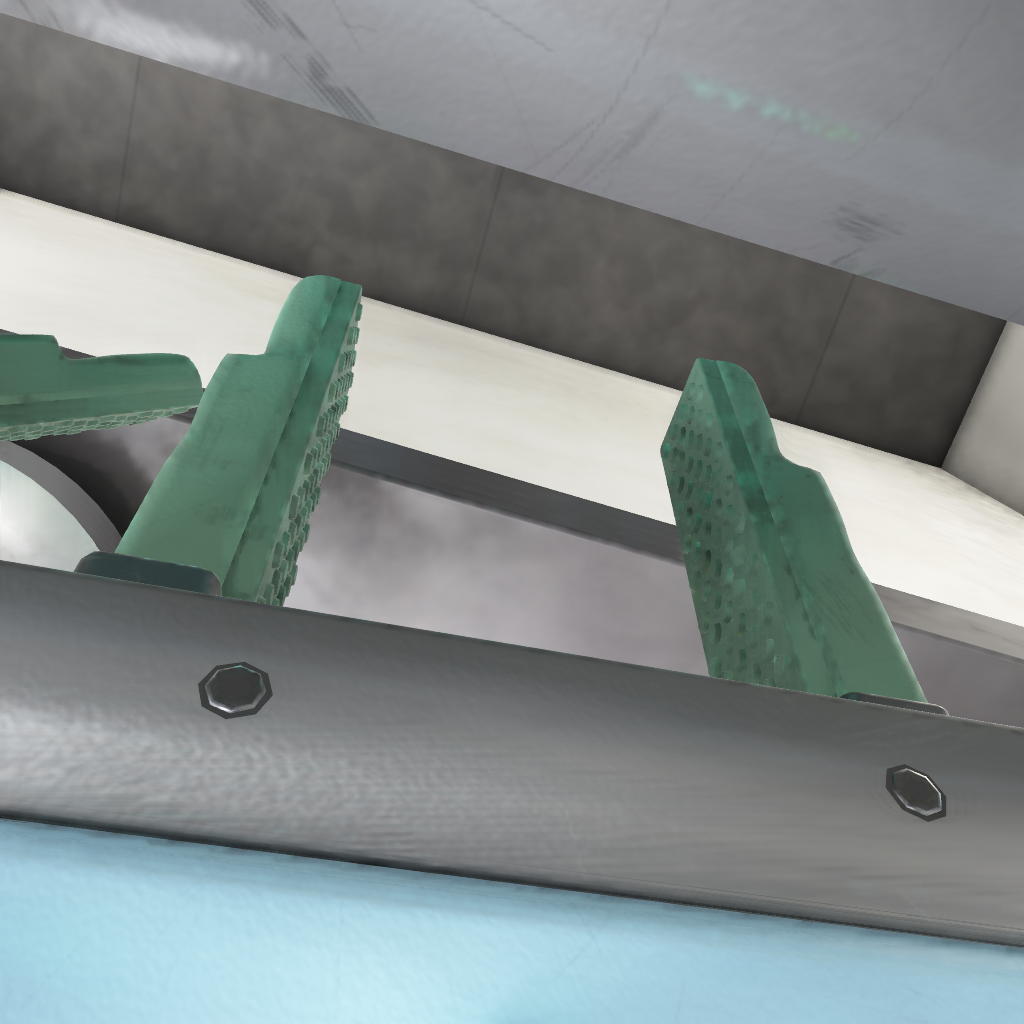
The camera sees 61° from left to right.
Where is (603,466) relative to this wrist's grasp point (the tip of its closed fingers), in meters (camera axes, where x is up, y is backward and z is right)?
(0.006, -0.426, 0.059)

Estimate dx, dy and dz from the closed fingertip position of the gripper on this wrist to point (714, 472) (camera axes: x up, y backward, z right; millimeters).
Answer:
(-18, 23, 28)

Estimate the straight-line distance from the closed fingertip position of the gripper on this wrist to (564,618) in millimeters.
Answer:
124

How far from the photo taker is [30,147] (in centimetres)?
107.4

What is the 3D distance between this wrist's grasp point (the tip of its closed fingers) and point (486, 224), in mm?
983

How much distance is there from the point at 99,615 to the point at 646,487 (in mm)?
508

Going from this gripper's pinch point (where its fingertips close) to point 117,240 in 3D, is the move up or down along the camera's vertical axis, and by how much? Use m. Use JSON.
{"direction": "up", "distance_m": 0.268}

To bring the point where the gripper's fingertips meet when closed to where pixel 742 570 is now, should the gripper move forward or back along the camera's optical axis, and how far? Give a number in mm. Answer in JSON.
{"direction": "back", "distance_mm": 38}

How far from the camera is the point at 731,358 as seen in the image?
1110 millimetres

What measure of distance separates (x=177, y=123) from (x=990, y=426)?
3.436 ft

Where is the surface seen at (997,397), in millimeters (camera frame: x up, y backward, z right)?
(138, -1055, 586)

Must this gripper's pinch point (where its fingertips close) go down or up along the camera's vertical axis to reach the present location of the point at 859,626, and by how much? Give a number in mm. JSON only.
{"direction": "down", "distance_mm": 37}

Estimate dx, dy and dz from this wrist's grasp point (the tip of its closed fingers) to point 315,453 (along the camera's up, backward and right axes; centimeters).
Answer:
(-1.7, 4.1, -2.6)

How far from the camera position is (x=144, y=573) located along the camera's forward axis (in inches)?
3.06

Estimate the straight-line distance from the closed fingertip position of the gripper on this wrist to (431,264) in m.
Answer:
0.990

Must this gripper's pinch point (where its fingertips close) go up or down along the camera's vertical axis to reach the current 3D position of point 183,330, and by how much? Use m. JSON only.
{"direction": "up", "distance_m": 0.101}

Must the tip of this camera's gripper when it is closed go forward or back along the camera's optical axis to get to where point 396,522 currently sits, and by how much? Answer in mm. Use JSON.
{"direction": "forward", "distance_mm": 103}

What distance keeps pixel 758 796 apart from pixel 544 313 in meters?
1.077

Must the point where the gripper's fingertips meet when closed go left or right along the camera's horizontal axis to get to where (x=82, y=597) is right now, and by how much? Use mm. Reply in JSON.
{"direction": "left", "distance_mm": 32}

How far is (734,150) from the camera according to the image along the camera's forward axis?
43 mm
